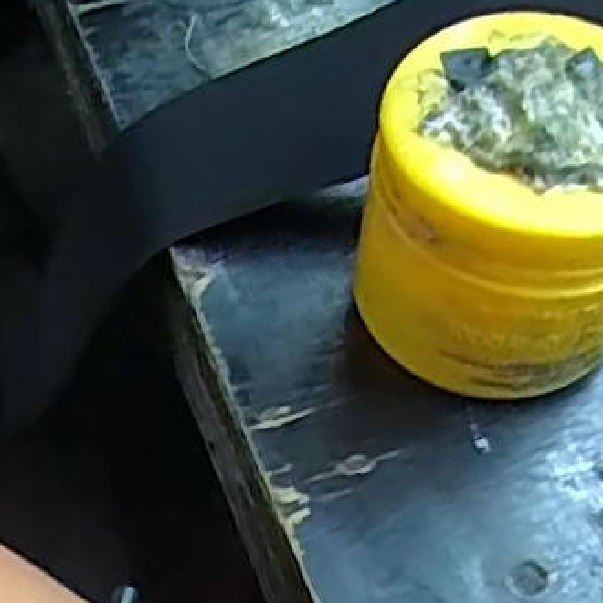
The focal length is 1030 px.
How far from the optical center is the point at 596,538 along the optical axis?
33.8cm

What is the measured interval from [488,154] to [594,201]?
32 mm

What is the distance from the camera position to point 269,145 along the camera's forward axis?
1.507 feet

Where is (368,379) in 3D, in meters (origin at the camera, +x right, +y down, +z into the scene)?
(0.023, 0.028, 0.368)

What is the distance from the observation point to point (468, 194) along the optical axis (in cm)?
29.7

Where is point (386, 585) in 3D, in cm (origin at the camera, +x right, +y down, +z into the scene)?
(2.7, 8.9, 32.3)

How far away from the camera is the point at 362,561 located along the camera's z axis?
0.33 metres

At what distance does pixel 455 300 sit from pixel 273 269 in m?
0.10

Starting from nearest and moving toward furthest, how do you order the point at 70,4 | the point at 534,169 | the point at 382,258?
the point at 534,169
the point at 382,258
the point at 70,4

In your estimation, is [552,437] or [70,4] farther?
[70,4]

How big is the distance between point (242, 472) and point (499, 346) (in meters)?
0.10

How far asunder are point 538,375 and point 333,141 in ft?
0.56

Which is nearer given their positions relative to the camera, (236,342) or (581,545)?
(581,545)

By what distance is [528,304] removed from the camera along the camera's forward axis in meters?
0.31

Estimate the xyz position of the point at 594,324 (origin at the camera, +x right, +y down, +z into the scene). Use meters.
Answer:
(0.088, 0.007, 0.322)

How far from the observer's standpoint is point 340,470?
34.5 cm

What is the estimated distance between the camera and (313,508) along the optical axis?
0.34 metres

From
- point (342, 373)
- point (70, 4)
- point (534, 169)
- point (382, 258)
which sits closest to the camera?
point (534, 169)

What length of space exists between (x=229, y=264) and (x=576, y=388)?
13.4cm

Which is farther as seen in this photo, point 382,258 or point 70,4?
point 70,4

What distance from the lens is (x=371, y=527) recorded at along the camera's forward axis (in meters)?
0.33

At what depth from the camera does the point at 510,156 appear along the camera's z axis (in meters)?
0.30

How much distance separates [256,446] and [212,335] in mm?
48
